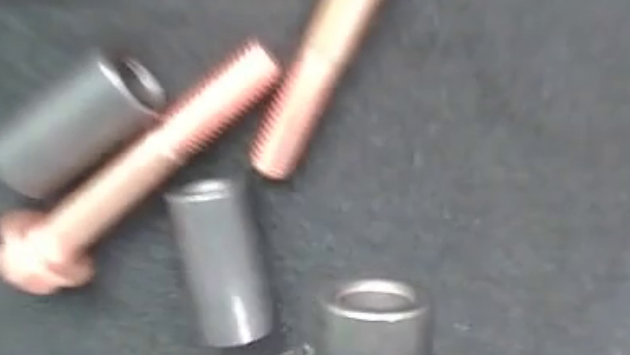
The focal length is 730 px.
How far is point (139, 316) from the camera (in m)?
0.18
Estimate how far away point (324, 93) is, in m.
0.15
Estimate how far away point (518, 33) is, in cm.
15.1
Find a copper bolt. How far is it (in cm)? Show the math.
Pixel: (38, 254)
Opposite edges: (3, 278), (269, 90)
Size in pixels = √((269 − 3)² + (278 − 90)²) = 326 px
Actual size ≈ 7.2 cm
Depth = focal length × actual size / size in pixels = 730 × 7.2 / 326 = 16.1 cm
